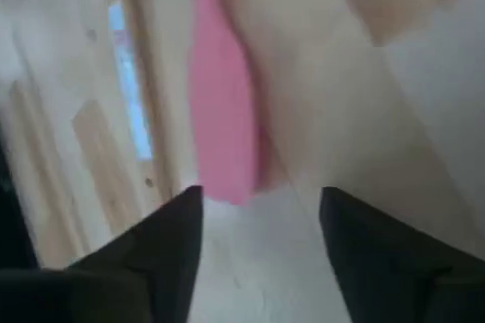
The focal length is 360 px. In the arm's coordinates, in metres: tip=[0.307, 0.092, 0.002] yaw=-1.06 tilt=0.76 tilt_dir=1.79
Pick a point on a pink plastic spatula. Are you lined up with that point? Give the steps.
Pink plastic spatula: pixel (223, 117)
Where the gripper would land if it went straight down: (288, 192)
Gap right in the image ~ -0.026 m
Gap up in the image ~ 0.024 m
Image right, in the arm's axes = (cos(yaw), sin(yaw)) = (cos(-1.06), sin(-1.06)) = (0.489, -0.872)
Image up, in the arm's axes = (-sin(yaw), cos(yaw)) = (0.872, 0.489)
Move = gap right * image right + gap up * image up = -0.026 * (0.489, -0.872) + 0.024 * (0.872, 0.489) = (0.008, 0.034) m
New position = tip + move = (0.307, 0.092) + (0.008, 0.034) = (0.315, 0.126) m
Length of the move = sqrt(0.008**2 + 0.034**2) = 0.035 m
Lined up (within 0.02 m)? 0.035 >= 0.02, so no
